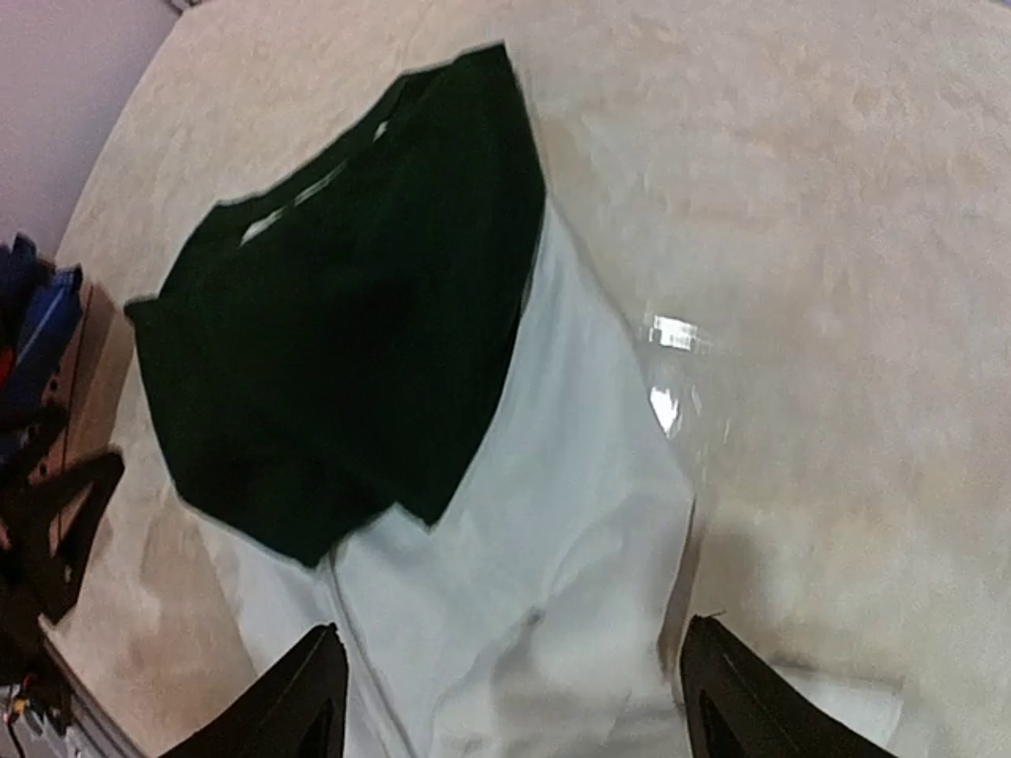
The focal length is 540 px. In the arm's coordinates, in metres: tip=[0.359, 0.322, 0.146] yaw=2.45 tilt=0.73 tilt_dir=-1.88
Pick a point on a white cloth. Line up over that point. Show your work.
White cloth: at (586, 523)
Where the gripper would land: (614, 568)
Gap right in the image ≈ -0.012 m
Gap up in the image ≈ 0.020 m
Image right, in the arm's axes = (cos(yaw), sin(yaw)) = (cos(2.45), sin(2.45)) = (-0.770, 0.638)
Image up, in the arm's axes = (-sin(yaw), cos(yaw)) = (-0.638, -0.770)
Move = gap right * image right + gap up * image up = -0.012 * (-0.770, 0.638) + 0.020 * (-0.638, -0.770) = (-0.004, -0.023) m
New position = tip + move = (0.359, 0.322) + (-0.004, -0.023) = (0.355, 0.299) m
Distance to move = sqrt((-0.004)^2 + (-0.023)^2) = 0.023 m
Lined up to begin with (within 0.02 m)? 0.023 >= 0.02, so no
